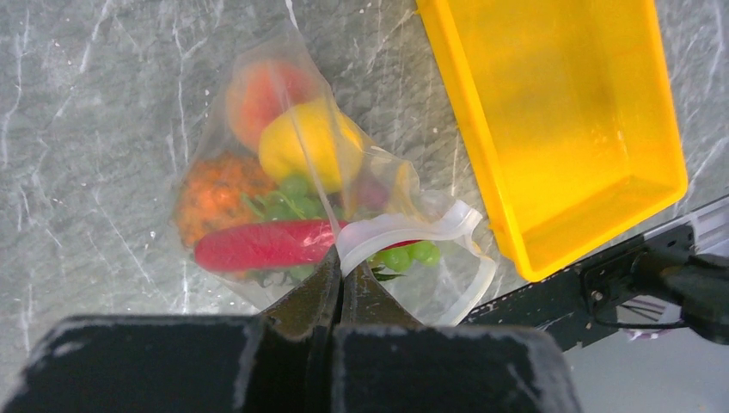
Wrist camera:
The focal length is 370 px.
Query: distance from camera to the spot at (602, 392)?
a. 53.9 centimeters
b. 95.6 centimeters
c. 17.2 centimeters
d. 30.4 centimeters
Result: a. 53.9 centimeters
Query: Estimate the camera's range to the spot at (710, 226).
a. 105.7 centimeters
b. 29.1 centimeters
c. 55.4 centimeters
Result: c. 55.4 centimeters
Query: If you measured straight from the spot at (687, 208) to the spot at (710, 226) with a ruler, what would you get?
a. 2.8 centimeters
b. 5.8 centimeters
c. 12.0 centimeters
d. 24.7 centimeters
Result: b. 5.8 centimeters
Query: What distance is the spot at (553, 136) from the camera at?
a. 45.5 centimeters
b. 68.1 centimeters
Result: a. 45.5 centimeters
